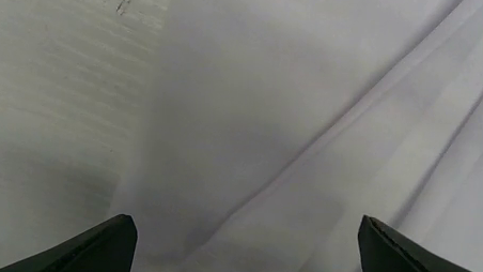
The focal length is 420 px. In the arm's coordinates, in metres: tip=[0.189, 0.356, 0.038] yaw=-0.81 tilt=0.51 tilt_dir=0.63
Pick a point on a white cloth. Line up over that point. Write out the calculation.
White cloth: at (271, 142)
Spot straight below the gripper: (244, 198)
Offset right in the image: about 0.011 m
Offset up in the image: about 0.023 m
Image right, in the arm's axes = (cos(yaw), sin(yaw)) = (cos(-0.81), sin(-0.81)) = (0.689, -0.724)
Image up, in the arm's axes = (-sin(yaw), cos(yaw)) = (0.724, 0.689)
Move = offset right * image right + offset up * image up = 0.011 * (0.689, -0.724) + 0.023 * (0.724, 0.689) = (0.024, 0.008) m
Target = tip + move = (0.189, 0.356) + (0.024, 0.008) = (0.213, 0.364) m
Length of the move = sqrt(0.024^2 + 0.008^2) = 0.025 m
Already lined up (within 0.02 m)? 0.025 >= 0.02, so no
